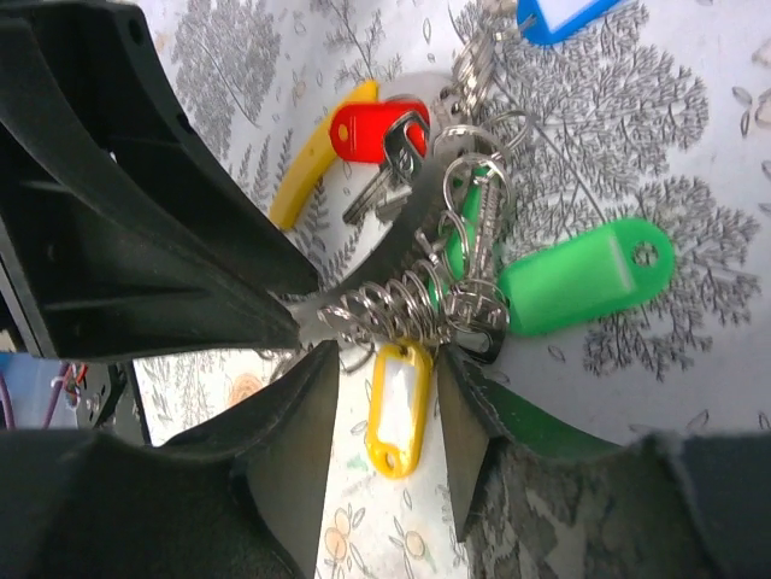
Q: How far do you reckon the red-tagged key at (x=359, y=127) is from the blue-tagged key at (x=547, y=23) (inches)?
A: 3 inches
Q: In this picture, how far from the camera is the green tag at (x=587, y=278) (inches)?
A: 5 inches
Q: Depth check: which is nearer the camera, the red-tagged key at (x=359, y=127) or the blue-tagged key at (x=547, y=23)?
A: The blue-tagged key
